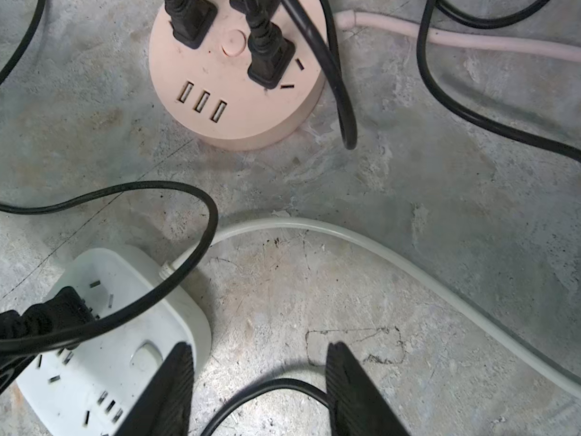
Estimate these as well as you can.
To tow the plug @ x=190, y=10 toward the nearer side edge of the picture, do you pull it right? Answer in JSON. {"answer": "no"}
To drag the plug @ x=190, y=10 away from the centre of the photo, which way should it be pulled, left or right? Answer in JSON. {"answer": "left"}
